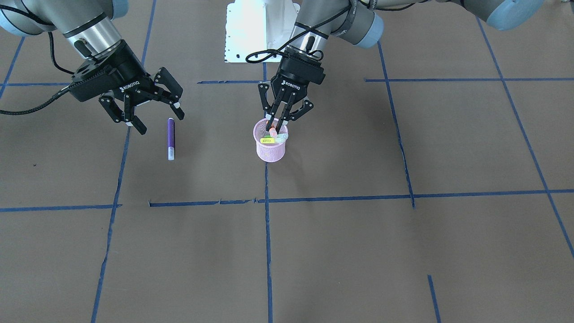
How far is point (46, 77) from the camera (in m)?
0.96
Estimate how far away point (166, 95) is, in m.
0.61
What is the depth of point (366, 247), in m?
0.80
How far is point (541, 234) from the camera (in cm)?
82.9
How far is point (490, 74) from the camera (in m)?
1.06
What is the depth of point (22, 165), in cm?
84.5
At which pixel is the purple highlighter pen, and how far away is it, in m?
(171, 133), 0.895 m
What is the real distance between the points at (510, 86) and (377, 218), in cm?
67.3
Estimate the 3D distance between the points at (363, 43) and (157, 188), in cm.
63.7
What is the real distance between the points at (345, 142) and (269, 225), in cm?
33.2
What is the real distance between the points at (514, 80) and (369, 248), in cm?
78.8
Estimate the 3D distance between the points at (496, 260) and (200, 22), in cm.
116.1
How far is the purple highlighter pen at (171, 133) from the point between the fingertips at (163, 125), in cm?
26.1
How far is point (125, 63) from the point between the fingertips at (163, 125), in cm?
14.6
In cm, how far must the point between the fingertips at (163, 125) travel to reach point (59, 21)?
23.8
